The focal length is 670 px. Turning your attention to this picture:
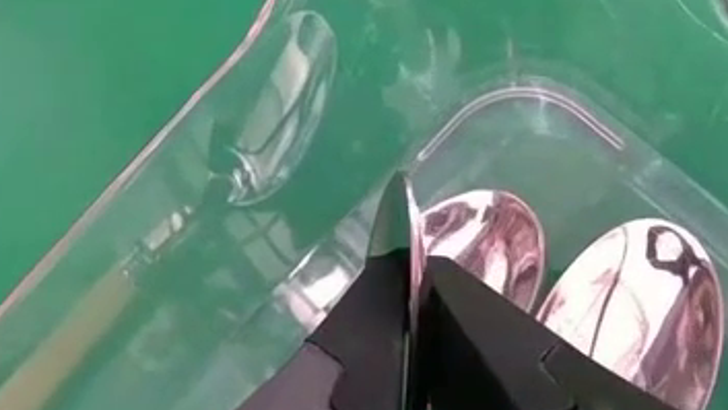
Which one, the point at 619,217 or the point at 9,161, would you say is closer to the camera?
the point at 619,217

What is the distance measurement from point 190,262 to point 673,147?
0.142m

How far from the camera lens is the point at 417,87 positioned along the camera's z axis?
0.197 m

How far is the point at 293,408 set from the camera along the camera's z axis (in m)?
0.062

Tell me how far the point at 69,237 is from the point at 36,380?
46 millimetres

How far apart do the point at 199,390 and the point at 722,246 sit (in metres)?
0.149

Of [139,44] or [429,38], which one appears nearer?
[429,38]

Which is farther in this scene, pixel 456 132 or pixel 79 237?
pixel 79 237

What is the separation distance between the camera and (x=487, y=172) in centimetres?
18.7

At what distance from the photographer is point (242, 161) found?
20.9 cm

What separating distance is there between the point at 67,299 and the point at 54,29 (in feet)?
0.323

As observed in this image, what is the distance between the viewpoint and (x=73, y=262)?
221 mm

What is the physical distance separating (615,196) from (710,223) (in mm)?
23

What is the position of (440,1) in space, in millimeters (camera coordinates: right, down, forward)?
(23, -61, 199)

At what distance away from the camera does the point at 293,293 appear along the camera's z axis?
0.197 metres

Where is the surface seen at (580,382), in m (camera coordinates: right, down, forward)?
(0.021, 0.018, 0.067)

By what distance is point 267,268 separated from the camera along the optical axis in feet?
0.659

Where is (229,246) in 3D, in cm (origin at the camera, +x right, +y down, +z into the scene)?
(-4.1, 1.2, 20.5)

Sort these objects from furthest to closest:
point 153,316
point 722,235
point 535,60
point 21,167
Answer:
1. point 21,167
2. point 153,316
3. point 535,60
4. point 722,235

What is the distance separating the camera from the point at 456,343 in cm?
8.2

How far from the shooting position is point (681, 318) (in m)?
0.148

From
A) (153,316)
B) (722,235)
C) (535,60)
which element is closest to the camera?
(722,235)

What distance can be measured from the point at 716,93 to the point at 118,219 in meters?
0.181
